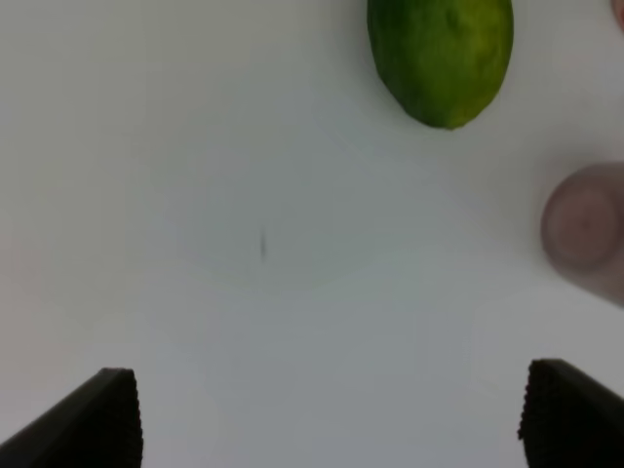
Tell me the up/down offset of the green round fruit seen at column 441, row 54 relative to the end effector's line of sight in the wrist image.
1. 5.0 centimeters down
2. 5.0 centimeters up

2.

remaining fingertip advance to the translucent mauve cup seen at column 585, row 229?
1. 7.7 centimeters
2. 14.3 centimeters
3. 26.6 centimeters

2.

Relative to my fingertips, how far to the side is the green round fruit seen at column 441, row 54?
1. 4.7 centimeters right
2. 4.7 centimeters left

1.

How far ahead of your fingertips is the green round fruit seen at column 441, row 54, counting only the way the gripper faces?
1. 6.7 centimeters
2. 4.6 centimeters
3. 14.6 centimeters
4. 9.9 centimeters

3.

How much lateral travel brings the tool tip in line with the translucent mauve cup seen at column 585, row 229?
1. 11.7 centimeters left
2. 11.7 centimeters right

2.

